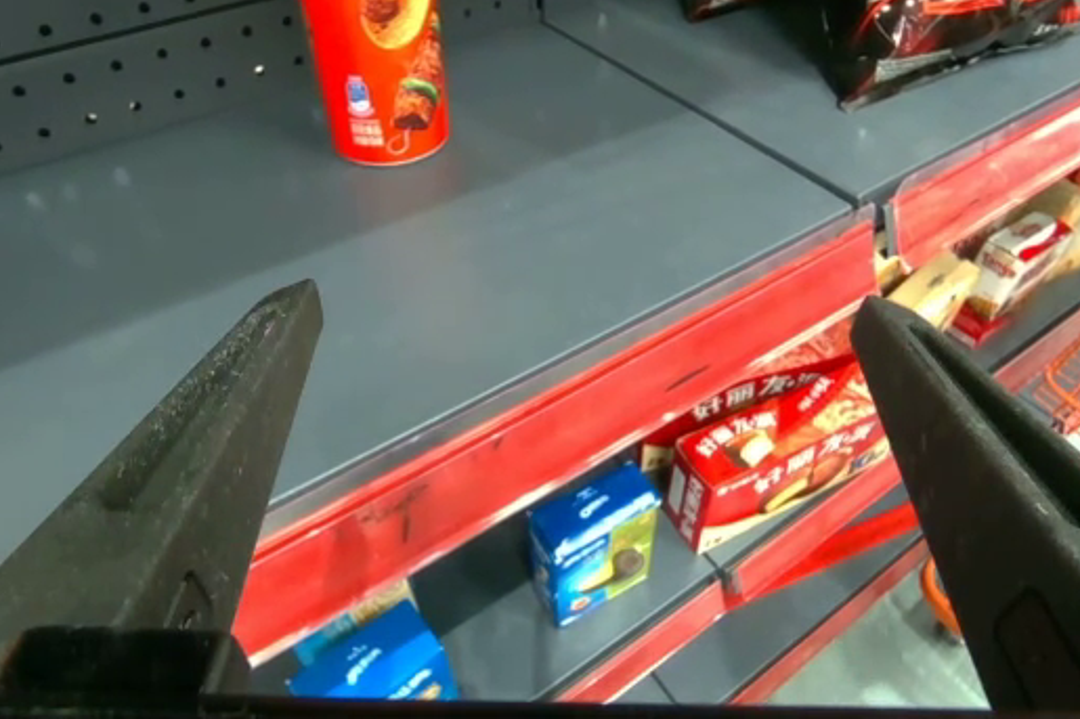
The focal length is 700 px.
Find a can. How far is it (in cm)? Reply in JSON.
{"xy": [372, 5], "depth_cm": 30.1}
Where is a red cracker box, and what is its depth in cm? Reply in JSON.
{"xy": [787, 447], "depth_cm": 61.6}
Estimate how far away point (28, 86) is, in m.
0.353
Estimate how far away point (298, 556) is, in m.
0.227
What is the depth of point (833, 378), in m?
0.664
